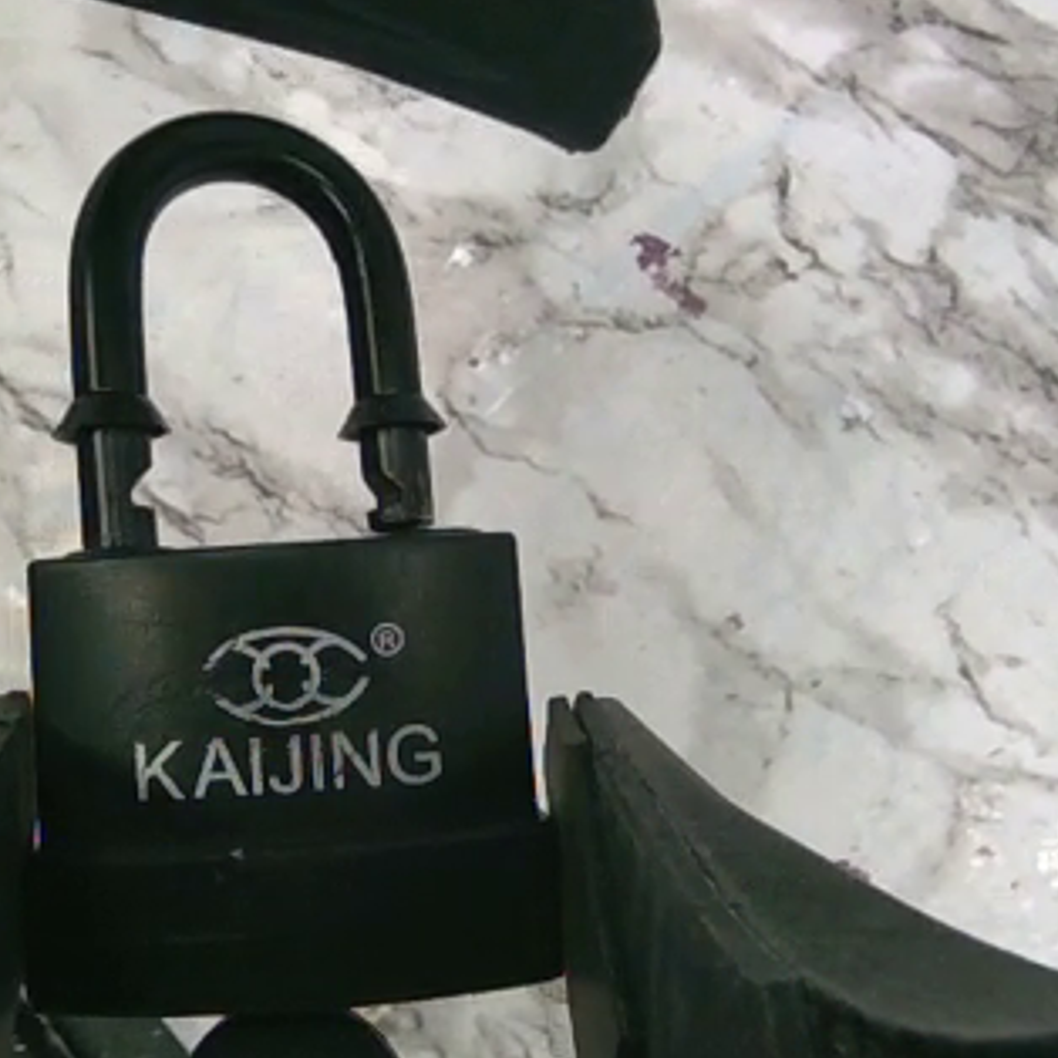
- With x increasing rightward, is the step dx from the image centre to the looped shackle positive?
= no
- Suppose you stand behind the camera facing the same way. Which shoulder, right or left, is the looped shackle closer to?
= left
